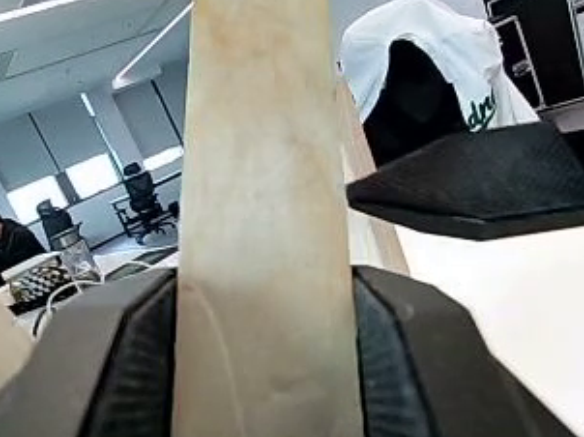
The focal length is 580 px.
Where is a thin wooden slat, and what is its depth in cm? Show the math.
Pixel: (267, 434)
Edge pixels: (178, 297), (350, 288)
Apparent size = √((350 - 178)² + (297 - 288)²) = 172 px
Physical size ≈ 2.5 cm
Distance from the camera = focal length · physical size / apparent size = 580 · 2.5 / 172 = 8.4 cm
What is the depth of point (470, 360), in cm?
6.7
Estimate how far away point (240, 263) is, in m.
0.087
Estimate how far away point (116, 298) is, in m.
0.079
